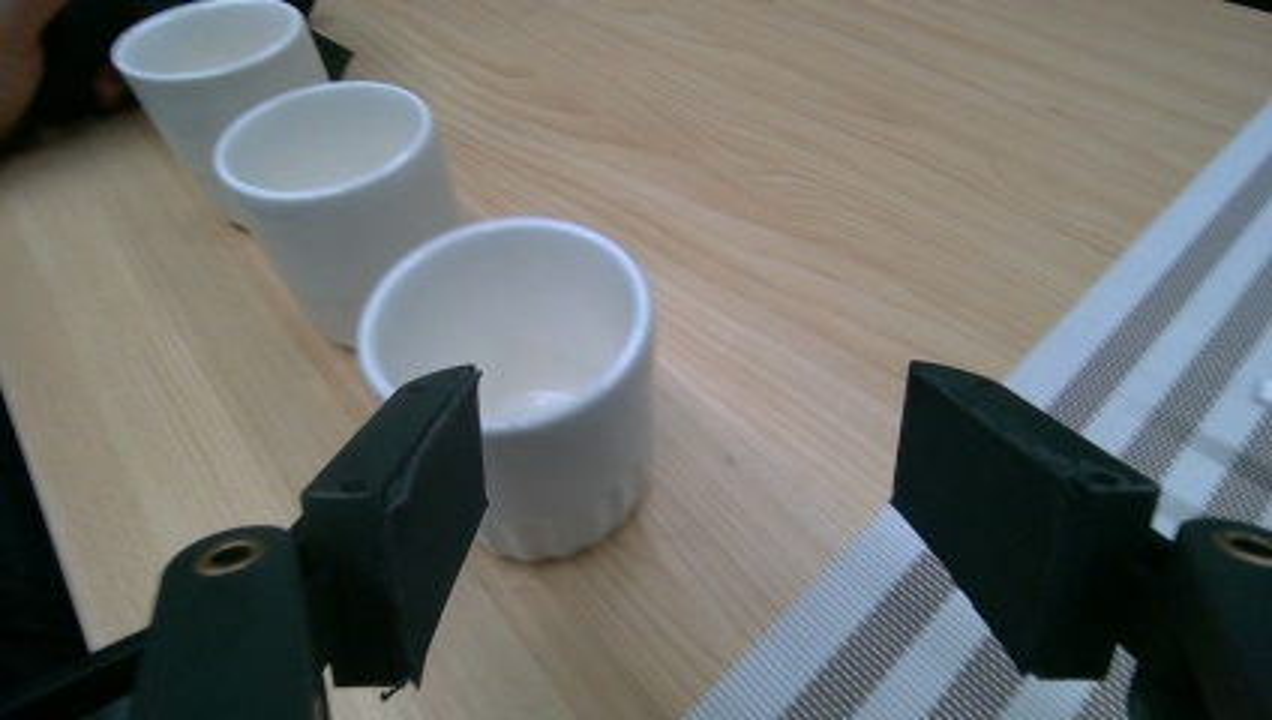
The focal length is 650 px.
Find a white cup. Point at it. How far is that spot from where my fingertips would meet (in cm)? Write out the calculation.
Where the fingertips would meet: at (686, 397), depth ≈ 11.2 cm
White cup: at (517, 298), depth ≈ 17.4 cm
Forward = object depth - fingertip depth = 17.4 - 11.2 = 6.2 cm
Right of the fingertips ≈ -4.0 cm
Down from the fingertips ≈ -2.3 cm
Total distance = √(forward² + right² + down²) = √(6.2² + (-4.0)² + (-2.3)²) = 7.7 cm
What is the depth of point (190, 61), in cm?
24.8
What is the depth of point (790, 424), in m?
0.203
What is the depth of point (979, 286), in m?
0.239
